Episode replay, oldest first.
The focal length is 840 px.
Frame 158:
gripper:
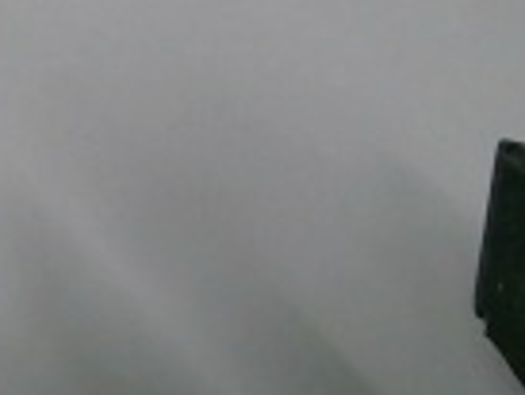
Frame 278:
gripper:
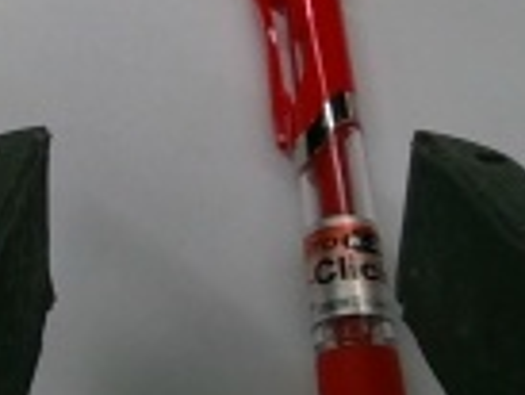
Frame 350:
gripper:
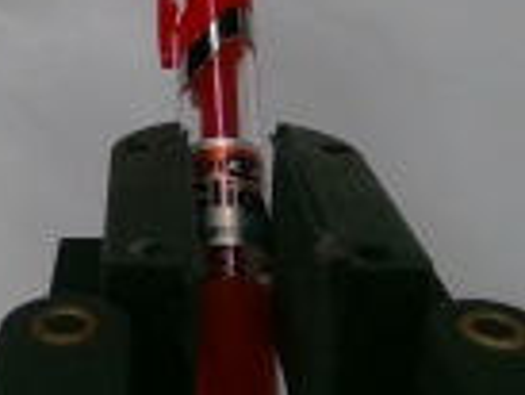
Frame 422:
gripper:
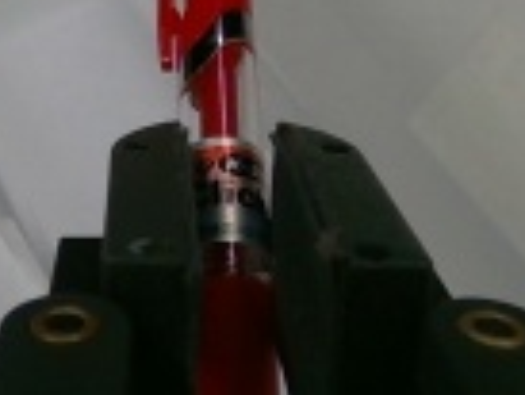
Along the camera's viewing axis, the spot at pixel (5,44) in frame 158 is 15.6 centimeters out.
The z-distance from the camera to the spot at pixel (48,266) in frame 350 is 16.5 centimeters.
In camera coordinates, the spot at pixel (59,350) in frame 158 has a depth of 12.8 centimeters.
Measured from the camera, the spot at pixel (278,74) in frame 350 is 18.8 centimeters away.
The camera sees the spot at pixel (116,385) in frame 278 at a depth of 12.5 centimeters.
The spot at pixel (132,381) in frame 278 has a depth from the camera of 12.6 centimeters.
